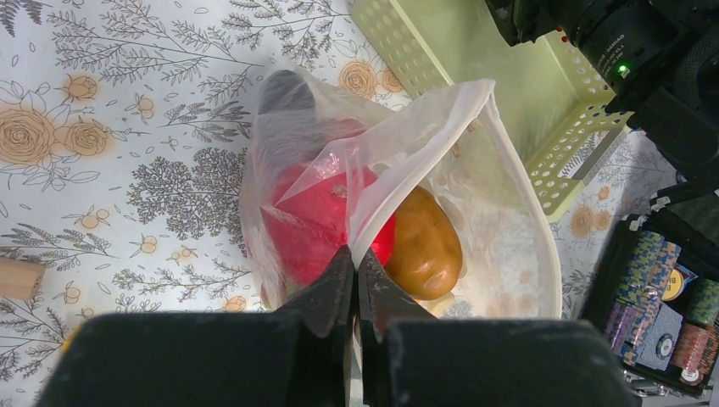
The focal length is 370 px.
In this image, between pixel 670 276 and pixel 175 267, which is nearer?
pixel 175 267

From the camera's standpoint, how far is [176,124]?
311 mm

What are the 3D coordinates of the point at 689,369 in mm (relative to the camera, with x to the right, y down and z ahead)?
(516, 254, 568)

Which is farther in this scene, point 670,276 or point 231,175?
point 670,276

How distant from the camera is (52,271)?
0.951 feet

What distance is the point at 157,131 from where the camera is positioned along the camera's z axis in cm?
30.6

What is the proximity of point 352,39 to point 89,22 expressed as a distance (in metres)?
0.219

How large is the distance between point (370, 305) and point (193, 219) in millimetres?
283

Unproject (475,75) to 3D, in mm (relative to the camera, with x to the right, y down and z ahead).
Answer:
(129, -150, 410)

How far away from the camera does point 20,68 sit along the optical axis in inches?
10.65

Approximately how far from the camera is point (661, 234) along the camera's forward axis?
499 millimetres

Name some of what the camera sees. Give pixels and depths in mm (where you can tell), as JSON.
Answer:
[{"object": "bag", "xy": [475, 153]}, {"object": "poker chips", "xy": [651, 283], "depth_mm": 499}]

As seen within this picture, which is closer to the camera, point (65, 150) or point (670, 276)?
point (65, 150)

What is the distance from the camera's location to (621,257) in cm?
50.1

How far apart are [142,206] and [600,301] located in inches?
22.38

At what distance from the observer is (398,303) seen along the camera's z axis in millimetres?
88

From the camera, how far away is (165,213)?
0.315 m

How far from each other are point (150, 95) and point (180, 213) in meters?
0.102
